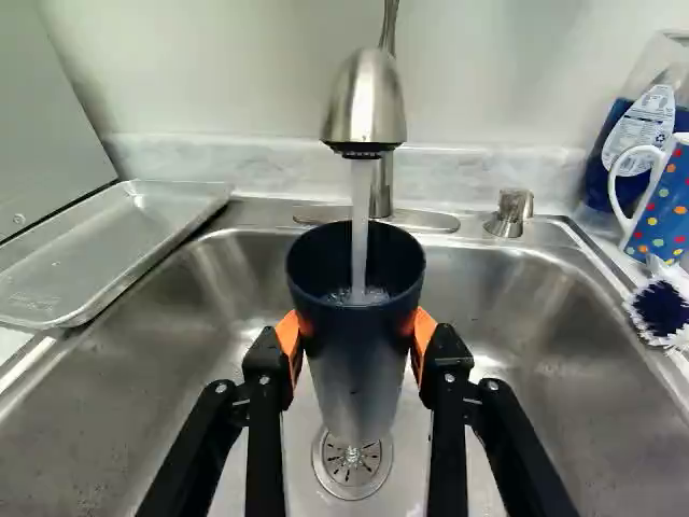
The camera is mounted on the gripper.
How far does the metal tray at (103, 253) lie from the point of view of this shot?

I'd estimate 347 millimeters.

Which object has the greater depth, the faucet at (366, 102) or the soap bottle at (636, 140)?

That's the soap bottle.

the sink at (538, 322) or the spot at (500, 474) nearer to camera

The spot at (500, 474), by the look of it.

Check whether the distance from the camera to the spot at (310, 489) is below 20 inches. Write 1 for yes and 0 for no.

1

